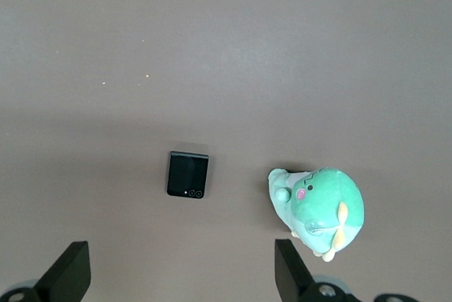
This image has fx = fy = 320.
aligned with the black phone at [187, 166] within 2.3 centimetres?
no
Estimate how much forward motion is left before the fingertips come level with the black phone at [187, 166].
Along the tool axis, the black phone at [187, 166] sits beyond the tool tip by 41.6 centimetres.
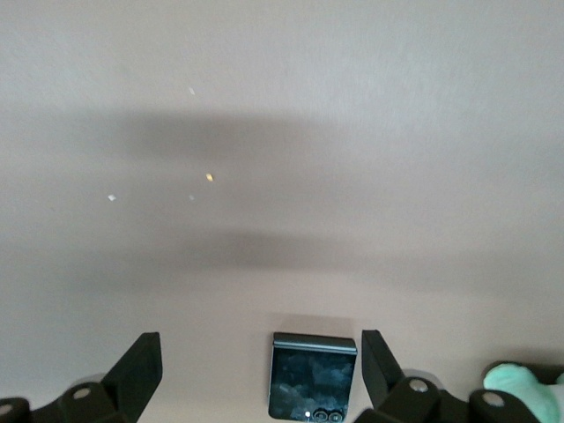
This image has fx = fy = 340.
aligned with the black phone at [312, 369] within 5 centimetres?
no
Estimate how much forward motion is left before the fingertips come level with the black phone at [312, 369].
Along the tool axis, the black phone at [312, 369] sits beyond the tool tip by 11.6 centimetres.
